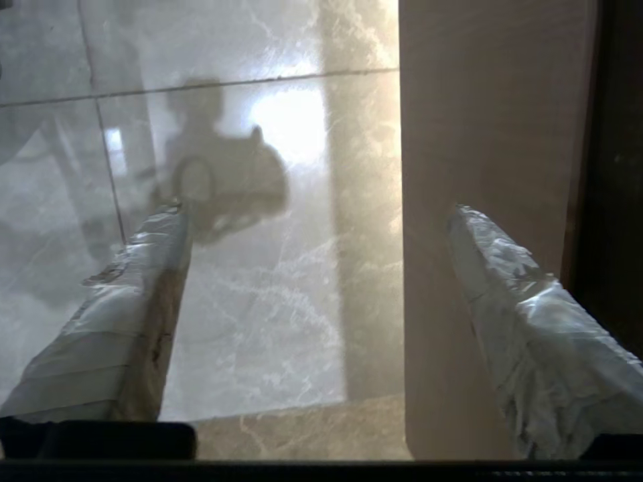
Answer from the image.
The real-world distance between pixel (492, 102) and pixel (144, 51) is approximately 51.3 cm.
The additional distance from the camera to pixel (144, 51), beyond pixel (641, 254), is 38.5 cm.
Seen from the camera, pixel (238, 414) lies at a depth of 78.7 cm.
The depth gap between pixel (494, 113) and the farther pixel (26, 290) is 37.0 cm.
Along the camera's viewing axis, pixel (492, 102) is 29.2 cm out.
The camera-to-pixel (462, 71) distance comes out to 32.7 cm.
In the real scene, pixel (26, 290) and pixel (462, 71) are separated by 70.4 cm, point to point.
